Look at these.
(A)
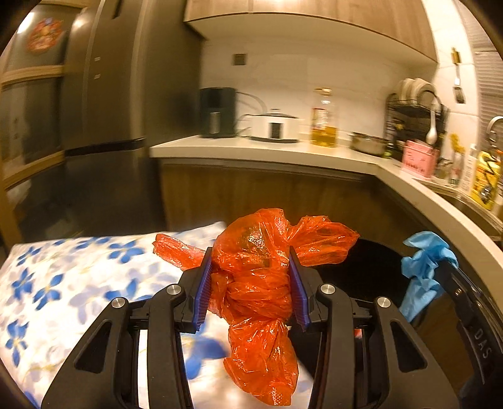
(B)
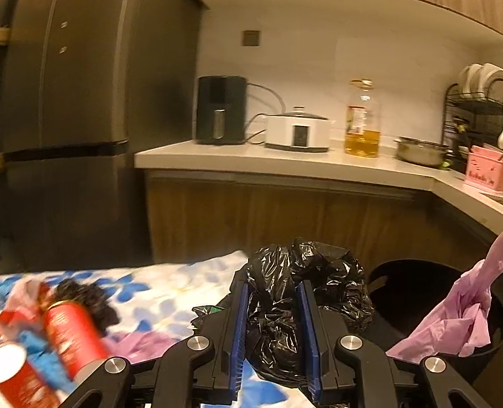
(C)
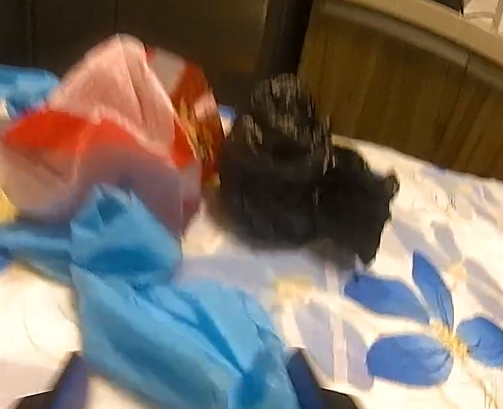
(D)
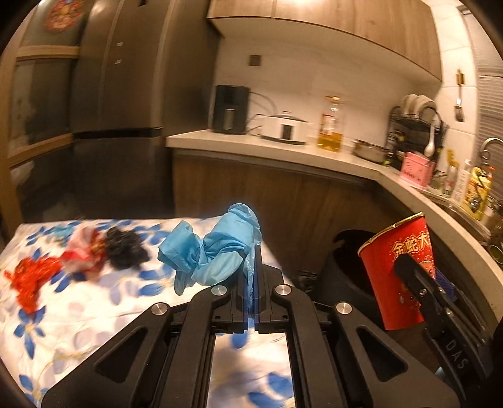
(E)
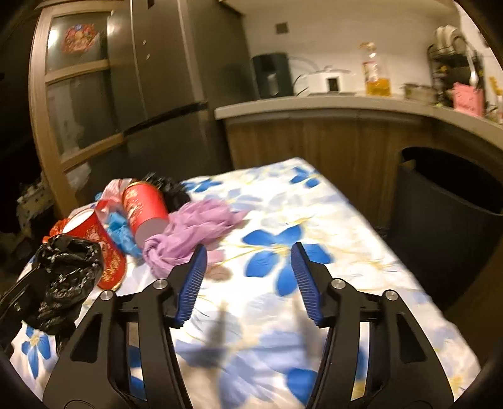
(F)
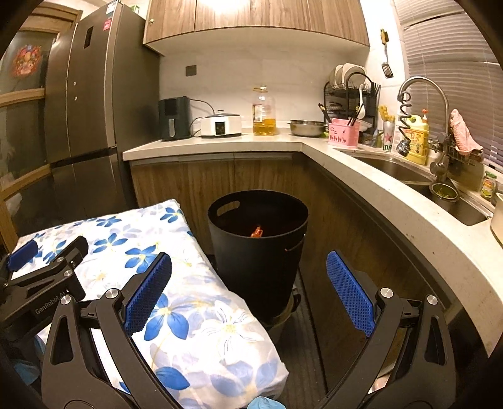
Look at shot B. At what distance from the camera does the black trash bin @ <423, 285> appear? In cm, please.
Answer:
39.1 centimeters
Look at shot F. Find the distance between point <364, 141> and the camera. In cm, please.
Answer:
100.6 centimeters
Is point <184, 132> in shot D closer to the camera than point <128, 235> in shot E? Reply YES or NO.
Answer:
NO
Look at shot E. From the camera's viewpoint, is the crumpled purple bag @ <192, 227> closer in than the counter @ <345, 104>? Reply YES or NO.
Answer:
YES
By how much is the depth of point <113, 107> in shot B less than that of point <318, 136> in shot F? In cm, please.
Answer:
47.8 centimeters
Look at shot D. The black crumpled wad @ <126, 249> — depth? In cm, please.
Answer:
27.8 centimeters
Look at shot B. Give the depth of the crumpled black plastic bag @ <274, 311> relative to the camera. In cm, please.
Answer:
11.3 centimeters
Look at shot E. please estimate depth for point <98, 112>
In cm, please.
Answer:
92.4 centimeters
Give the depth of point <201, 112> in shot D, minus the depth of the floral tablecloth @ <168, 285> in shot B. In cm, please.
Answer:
66.3 centimeters
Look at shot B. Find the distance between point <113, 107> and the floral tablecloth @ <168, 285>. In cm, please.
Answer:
57.5 centimeters
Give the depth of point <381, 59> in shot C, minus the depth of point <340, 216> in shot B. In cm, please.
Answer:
-14.3 centimeters
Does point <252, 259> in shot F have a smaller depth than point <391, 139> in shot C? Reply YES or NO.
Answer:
YES
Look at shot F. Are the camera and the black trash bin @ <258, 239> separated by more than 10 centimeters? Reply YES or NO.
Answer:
YES
